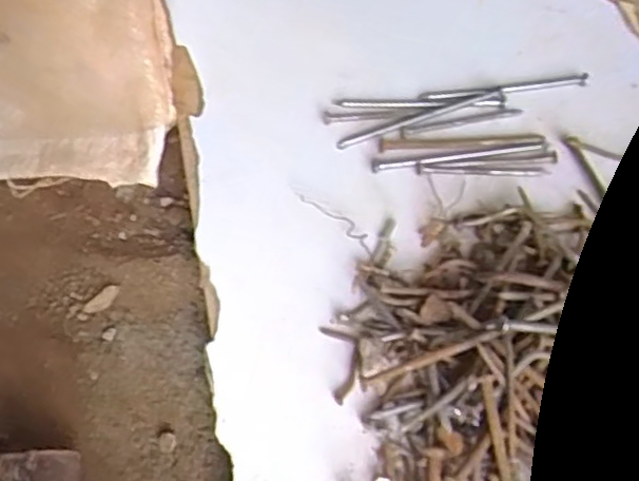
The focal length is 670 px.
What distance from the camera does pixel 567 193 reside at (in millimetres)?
377

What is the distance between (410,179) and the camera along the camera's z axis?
1.244 ft

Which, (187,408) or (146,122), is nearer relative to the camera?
(187,408)

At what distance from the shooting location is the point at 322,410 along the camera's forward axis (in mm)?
312

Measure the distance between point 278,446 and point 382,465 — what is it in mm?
47

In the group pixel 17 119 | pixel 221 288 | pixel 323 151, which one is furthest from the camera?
pixel 17 119

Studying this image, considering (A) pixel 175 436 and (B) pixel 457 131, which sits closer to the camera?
(A) pixel 175 436

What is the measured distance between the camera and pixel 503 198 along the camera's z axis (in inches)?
14.53

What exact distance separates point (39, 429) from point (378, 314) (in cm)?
17.3

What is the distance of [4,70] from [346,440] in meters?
0.32

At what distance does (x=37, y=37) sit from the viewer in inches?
16.29

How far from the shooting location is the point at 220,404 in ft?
1.03

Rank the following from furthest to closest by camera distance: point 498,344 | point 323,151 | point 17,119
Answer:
point 17,119, point 323,151, point 498,344

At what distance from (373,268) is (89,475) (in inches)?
6.67

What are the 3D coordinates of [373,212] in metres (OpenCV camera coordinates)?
(0.029, -0.015, 0.363)

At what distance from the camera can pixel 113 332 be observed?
34.7cm

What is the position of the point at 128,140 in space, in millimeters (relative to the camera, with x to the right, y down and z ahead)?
(-120, -62, 415)

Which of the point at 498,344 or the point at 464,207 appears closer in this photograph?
the point at 498,344

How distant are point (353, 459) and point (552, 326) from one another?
107mm

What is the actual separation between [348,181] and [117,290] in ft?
0.46

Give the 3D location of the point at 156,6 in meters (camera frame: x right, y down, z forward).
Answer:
(-0.099, -0.142, 0.404)

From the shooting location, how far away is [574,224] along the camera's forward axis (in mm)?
365

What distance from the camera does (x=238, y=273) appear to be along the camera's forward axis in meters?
0.35
